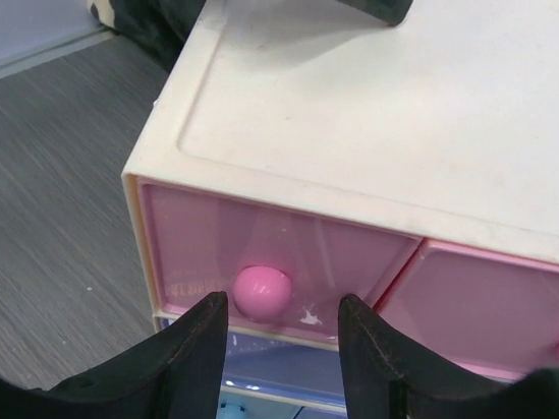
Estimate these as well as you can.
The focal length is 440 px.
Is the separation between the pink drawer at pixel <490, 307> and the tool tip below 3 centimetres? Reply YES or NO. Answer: NO.
